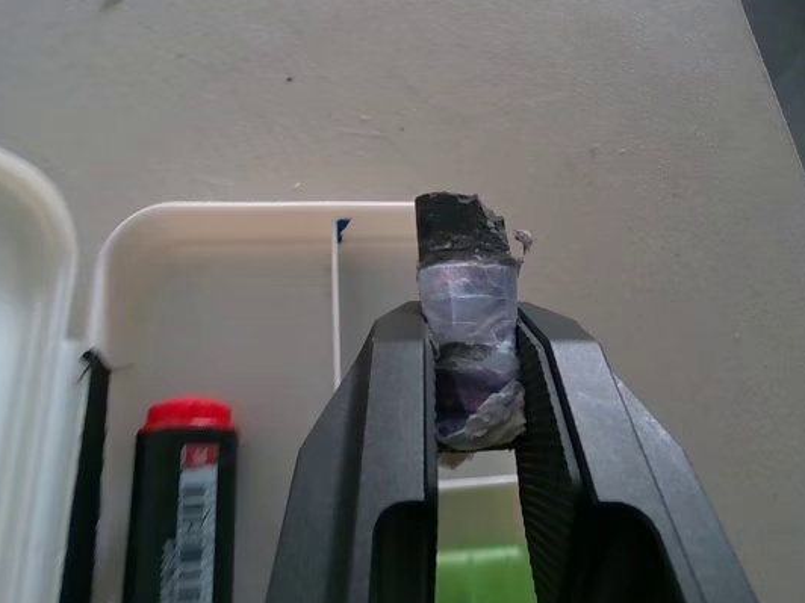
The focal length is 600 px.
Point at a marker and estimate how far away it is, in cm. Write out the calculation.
Pixel: (465, 330)
Opposite edges: (428, 329), (515, 326)
Apparent size = √((515 − 428)² + (329 − 326)²) = 87 px
Real size ≈ 1.3 cm
Distance from the camera = focal length × real size / apparent size = 600 × 1.3 / 87 = 9.0 cm
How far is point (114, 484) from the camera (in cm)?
13.3
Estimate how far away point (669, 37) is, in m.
0.217
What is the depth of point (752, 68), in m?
0.216
